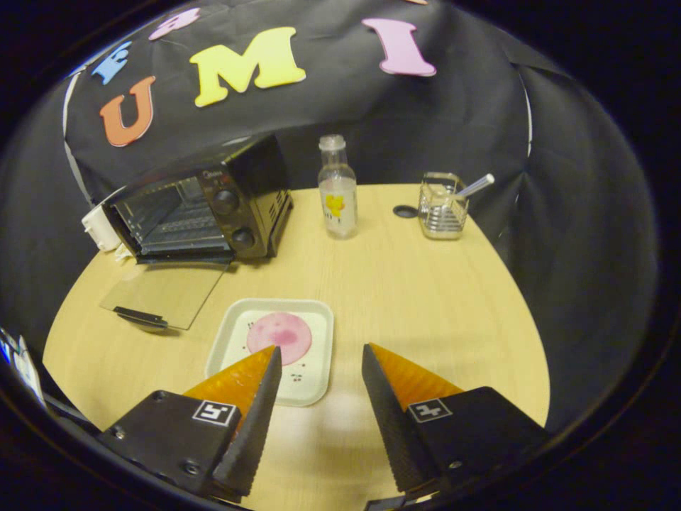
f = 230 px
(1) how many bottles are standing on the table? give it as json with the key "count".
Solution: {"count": 1}
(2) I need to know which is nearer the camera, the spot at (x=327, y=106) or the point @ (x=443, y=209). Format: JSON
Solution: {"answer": "point @ (x=443, y=209)"}
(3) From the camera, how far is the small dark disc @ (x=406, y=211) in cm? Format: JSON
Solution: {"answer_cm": 46.4}
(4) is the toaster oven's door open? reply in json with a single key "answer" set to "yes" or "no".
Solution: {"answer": "yes"}
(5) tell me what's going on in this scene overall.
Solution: a gripper with two orange and black fingers is reaching over a light wooden table. on the table there's a black toaster oven, a clear bottle, a pale tray with a pink design and a small wire-like holder with something sticking out of it. behind it all hangs a black cloth with colorful letters on it.
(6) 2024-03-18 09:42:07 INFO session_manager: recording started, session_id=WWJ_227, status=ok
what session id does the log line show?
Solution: the session id in the log is WWJ_227.
